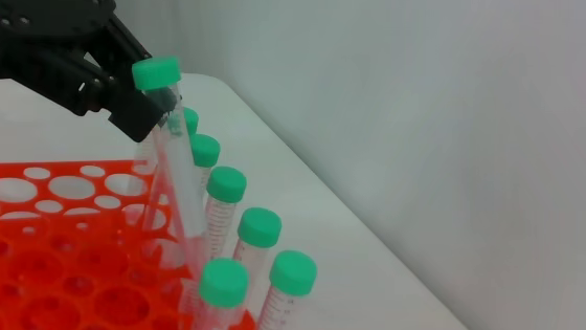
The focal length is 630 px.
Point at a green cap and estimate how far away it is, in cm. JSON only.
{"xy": [294, 268], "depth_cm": 27.9}
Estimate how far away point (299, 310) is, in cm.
42.4
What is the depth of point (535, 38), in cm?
42.3
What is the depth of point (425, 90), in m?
0.50
